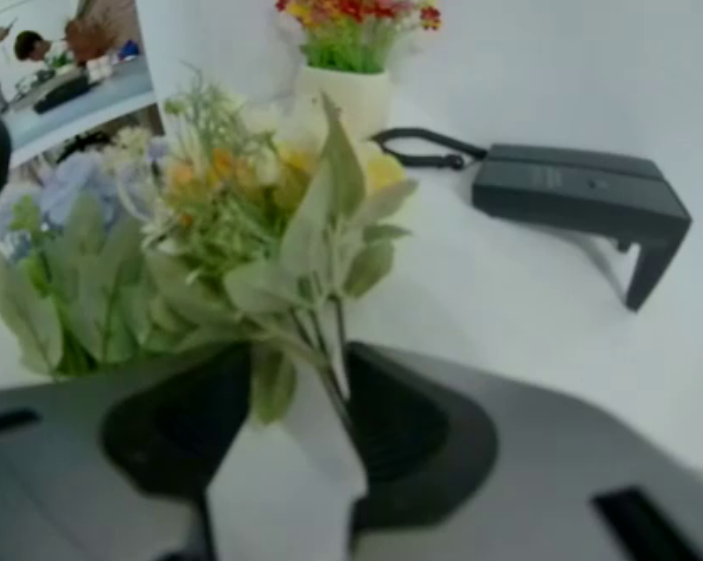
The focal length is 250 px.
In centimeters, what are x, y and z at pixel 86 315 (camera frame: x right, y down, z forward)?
(-13.0, 2.7, 8.8)

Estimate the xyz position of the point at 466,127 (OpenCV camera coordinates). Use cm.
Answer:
(15.3, -18.2, 27.8)

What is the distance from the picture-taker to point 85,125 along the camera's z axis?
34.4cm

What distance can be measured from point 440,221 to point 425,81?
0.20 m

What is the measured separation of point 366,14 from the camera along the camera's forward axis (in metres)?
0.16

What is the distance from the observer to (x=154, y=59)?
0.985ft

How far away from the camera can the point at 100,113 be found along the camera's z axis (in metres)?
0.36

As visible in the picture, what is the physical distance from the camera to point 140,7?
207 millimetres

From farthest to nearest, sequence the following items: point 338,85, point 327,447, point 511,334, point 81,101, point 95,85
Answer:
point 95,85 → point 81,101 → point 338,85 → point 511,334 → point 327,447

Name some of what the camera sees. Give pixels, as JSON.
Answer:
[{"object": "bouquet", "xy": [235, 236]}]

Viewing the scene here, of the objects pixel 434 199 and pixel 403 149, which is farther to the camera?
pixel 403 149

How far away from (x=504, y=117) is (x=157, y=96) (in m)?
0.73

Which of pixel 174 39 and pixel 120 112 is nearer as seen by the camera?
pixel 174 39

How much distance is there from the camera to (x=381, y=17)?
174mm

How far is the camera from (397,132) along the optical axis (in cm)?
28.1

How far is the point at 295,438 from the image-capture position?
0.12 meters

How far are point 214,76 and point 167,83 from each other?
24.6 cm

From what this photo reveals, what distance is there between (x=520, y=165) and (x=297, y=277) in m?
0.24
